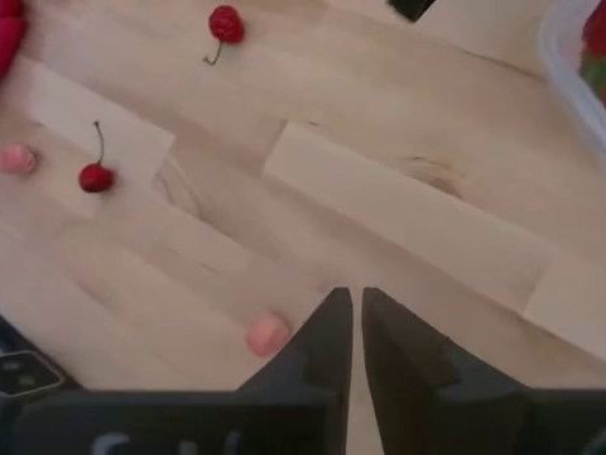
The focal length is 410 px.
i need the depth for the surface at [349, 267]
In cm, please. No need to be exact.
Answer:
about 26 cm
Give me the range from the camera to the surface at [68, 228]. In cm, please. No need to be exact.
Answer:
about 34 cm
Please report the distance between the lens and the surface at [81, 177]. In cm, please. No need to be exact.
Answer:
about 32 cm
nearer the camera? the surface at [433, 235] or the surface at [58, 274]
Answer:
the surface at [433, 235]
Using depth, how far is the surface at [81, 177] from the surface at [292, 61]? In cm, please. No need to be exact.
Answer:
about 18 cm
Find the real distance, not the image one, between the surface at [68, 228] and the surface at [349, 267]. In cm, please. No need to be exact.
Answer:
about 23 cm
Guess how far the surface at [292, 61] is from the lens. In cm, please. No need to be exact.
Answer:
about 30 cm
